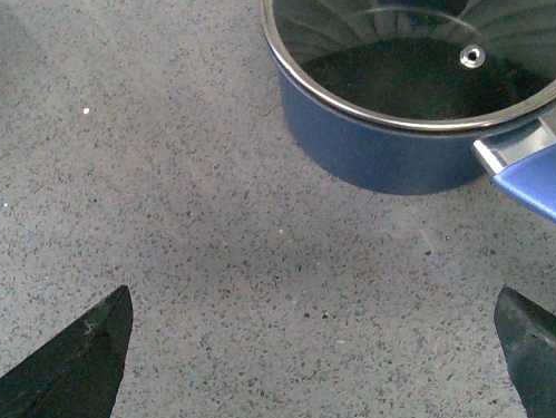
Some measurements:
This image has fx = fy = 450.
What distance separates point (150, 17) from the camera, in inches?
About 14.3 in.
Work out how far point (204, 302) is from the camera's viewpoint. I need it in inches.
About 10.6 in.
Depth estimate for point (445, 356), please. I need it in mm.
About 245 mm.
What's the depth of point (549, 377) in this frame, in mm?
About 85 mm.
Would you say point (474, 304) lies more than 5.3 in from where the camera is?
Yes.
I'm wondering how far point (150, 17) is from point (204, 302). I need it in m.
About 0.245 m.
